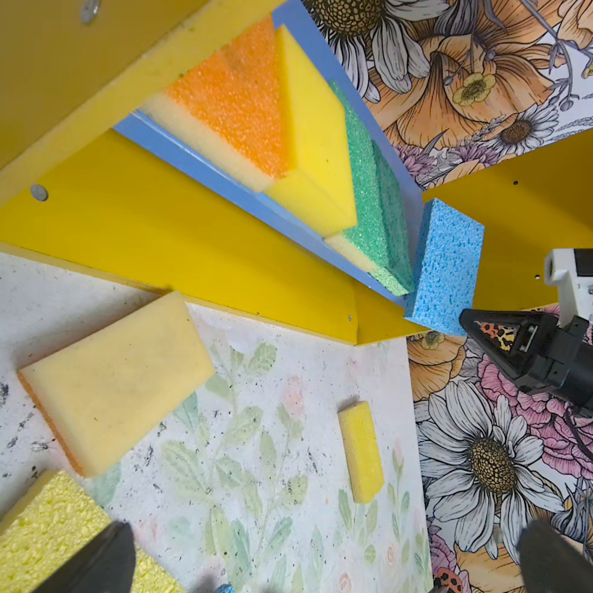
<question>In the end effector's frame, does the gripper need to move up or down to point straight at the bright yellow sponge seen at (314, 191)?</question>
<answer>Up.</answer>
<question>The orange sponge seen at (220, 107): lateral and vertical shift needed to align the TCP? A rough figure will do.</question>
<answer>Left: 2 inches / up: 3 inches.</answer>
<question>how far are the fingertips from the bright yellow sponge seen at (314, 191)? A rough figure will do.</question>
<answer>Approx. 6 inches.</answer>
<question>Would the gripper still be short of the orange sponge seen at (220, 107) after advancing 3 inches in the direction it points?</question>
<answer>Yep.</answer>
